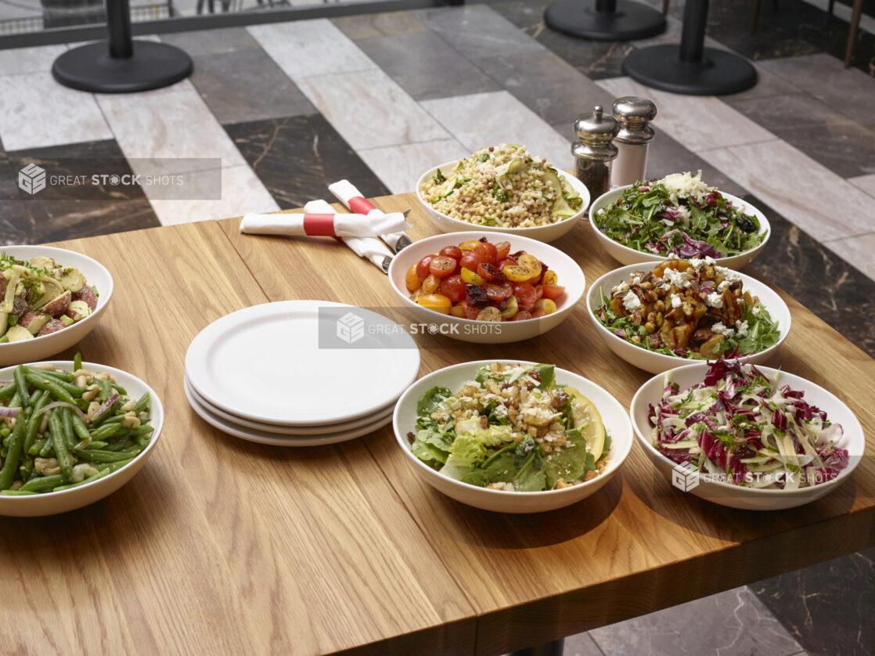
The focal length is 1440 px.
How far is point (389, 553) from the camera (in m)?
1.302
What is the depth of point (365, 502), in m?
1.356
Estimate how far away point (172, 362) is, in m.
1.528
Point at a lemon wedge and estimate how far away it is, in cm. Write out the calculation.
Pixel: (587, 422)
Endpoints: (573, 387), (600, 454)
Apparent span = √((600 − 573)² + (454 − 387)²) = 72 px
Real span ≈ 6.9 cm
Depth = focal length × real span / apparent span = 1440 × 6.9 / 72 = 138.0 cm
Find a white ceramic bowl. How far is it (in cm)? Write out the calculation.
Pixel: (502, 496)
Endpoints: (395, 433), (628, 454)
Apparent span = √((628 − 395)² + (454 − 433)²) = 234 px
Real span ≈ 22.0 cm
Depth = focal length × real span / apparent span = 1440 × 22.0 / 234 = 135.4 cm
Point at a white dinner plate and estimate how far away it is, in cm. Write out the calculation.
Pixel: (301, 363)
Endpoints: (185, 365), (418, 362)
Apparent span = √((418 − 185)² + (365 − 362)²) = 233 px
Real span ≈ 24.3 cm
Depth = focal length × real span / apparent span = 1440 × 24.3 / 233 = 150.2 cm
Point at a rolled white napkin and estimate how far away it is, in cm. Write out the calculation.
Pixel: (322, 225)
Endpoints: (239, 225), (409, 225)
Apparent span = 409 − 239 = 170 px
Real span ≈ 20.8 cm
Depth = focal length × real span / apparent span = 1440 × 20.8 / 170 = 176.2 cm
